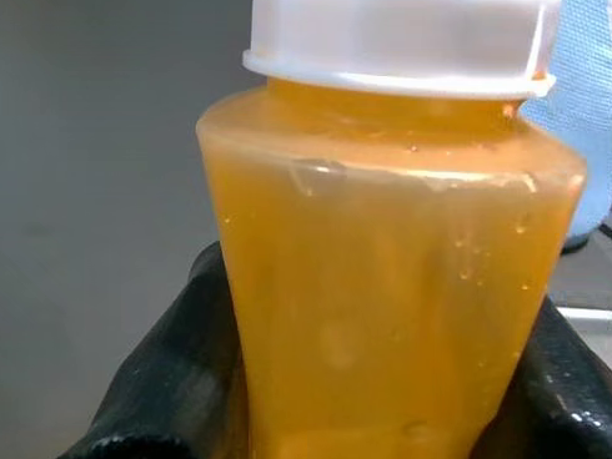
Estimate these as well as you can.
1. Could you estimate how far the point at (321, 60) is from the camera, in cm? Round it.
Estimated at 6 centimeters.
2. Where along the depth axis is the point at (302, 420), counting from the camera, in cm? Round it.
About 6 centimeters.
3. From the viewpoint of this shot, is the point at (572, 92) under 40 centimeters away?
no
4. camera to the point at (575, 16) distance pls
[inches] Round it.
The camera is 26 inches from the point at (575, 16).
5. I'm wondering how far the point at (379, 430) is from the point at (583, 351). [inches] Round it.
Best guess: 1 inch.
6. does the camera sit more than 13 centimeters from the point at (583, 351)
no
